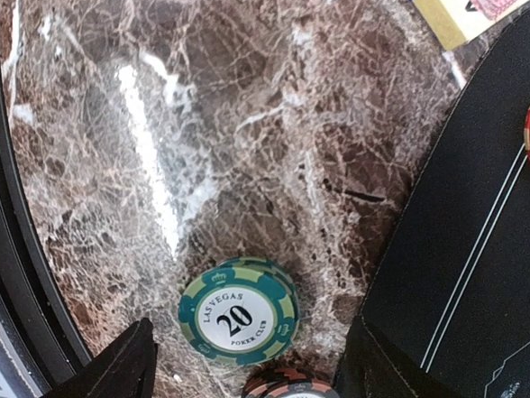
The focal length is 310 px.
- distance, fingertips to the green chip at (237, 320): 0.8cm
